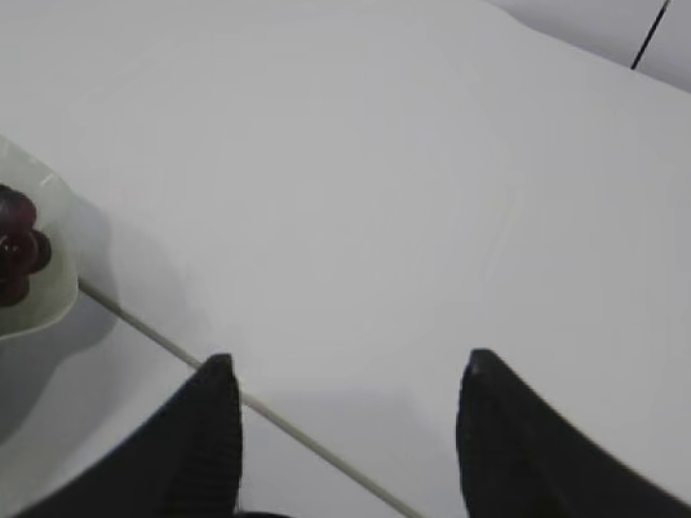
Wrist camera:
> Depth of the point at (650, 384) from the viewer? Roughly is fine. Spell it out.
three hundred sixty millimetres
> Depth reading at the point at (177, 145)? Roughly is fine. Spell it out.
four hundred fifty millimetres
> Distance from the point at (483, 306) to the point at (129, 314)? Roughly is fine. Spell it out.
two hundred two millimetres
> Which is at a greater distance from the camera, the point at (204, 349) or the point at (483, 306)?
the point at (483, 306)
